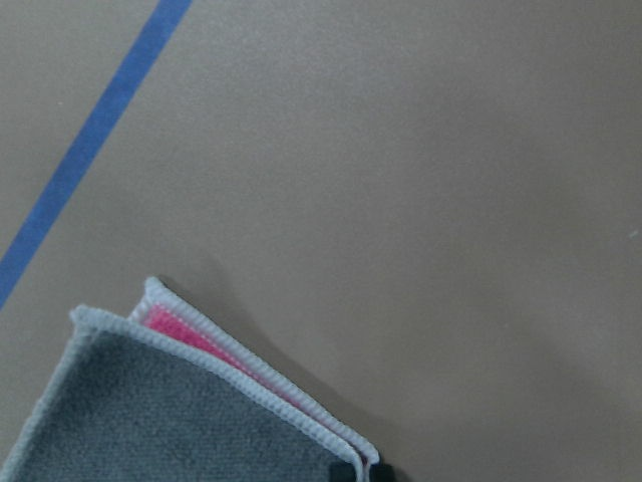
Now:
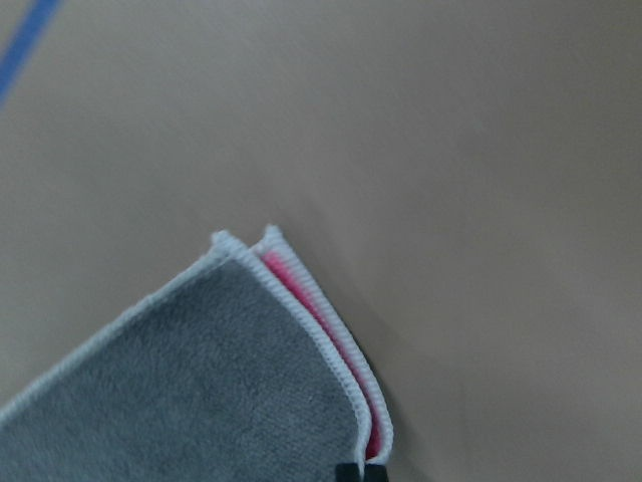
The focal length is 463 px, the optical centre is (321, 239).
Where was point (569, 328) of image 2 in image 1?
out of view
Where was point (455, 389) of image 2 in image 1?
out of view
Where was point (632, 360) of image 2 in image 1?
out of view
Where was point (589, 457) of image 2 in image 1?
out of view
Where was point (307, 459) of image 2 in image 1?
out of view
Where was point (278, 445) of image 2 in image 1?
out of view
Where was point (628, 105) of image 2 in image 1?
out of view
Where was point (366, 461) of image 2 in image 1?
out of view
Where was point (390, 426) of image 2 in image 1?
out of view
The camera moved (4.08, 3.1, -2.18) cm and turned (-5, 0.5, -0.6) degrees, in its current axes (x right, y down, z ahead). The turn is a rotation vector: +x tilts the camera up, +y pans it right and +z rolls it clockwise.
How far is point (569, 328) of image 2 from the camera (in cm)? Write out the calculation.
In image 1: out of view, so can't triangulate
Depth by eye ≈ 17.0 cm
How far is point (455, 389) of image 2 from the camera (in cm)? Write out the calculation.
In image 1: out of view, so can't triangulate
Depth by eye ≈ 18.1 cm
